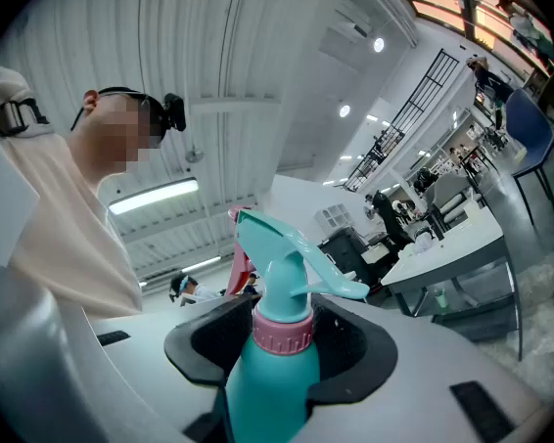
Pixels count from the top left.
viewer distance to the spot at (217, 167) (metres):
2.0
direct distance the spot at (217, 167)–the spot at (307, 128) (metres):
5.1
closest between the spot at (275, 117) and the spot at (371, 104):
spot at (275, 117)
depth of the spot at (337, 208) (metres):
4.0
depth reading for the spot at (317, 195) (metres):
4.3
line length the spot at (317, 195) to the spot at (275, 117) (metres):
3.0
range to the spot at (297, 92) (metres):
1.3
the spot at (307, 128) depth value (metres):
5.6
